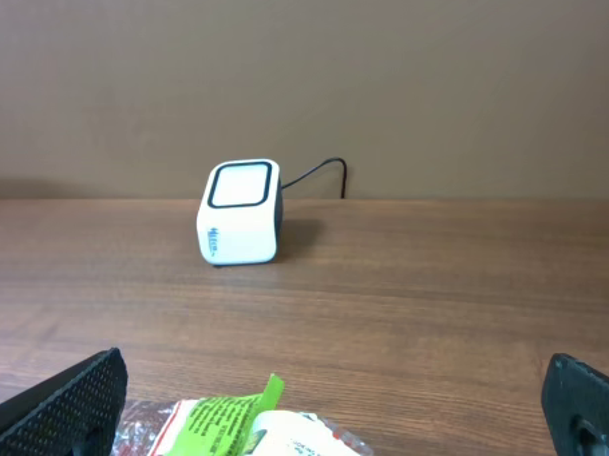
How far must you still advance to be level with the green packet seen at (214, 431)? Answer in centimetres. 10.9 cm
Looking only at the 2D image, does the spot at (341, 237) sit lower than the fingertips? no
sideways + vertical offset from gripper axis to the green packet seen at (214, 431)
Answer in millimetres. left 72 mm, down 155 mm
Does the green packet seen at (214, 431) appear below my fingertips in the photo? yes
